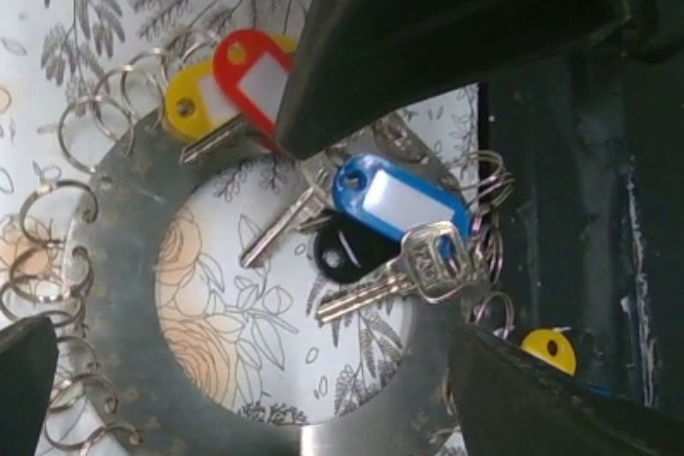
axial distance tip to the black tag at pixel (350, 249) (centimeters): 6.1
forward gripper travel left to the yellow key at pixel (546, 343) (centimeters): 4.7
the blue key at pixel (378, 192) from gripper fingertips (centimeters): 8.9
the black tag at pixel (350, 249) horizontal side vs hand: right
